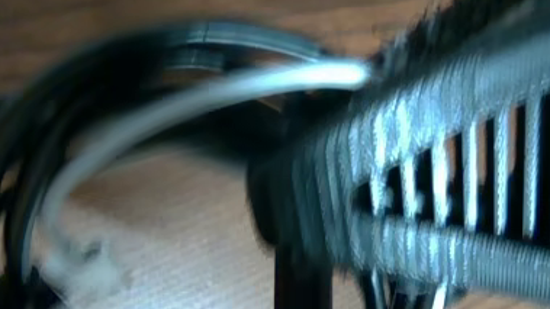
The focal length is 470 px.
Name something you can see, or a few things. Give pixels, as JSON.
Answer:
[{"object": "white cable", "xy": [200, 96]}]

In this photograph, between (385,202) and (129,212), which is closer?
(385,202)

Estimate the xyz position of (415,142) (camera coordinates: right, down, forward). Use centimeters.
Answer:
(2.0, -0.2, 6.5)

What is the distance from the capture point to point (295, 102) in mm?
71

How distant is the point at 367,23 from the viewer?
255 millimetres

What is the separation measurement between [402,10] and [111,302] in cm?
21.1

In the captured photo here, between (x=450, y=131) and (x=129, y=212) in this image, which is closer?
(x=450, y=131)

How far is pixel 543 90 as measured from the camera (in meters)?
0.061

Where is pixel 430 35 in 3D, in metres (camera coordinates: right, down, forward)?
(0.022, -0.017, 0.067)

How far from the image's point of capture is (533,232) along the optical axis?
0.070 metres

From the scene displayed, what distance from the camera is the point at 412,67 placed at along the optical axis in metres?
0.064

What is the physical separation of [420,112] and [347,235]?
0.021 metres

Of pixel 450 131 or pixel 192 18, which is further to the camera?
pixel 192 18

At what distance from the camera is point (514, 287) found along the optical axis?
70 mm

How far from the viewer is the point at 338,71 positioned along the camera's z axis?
6.9 centimetres

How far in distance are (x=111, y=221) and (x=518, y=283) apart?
0.582ft

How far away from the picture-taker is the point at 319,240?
7.2 cm
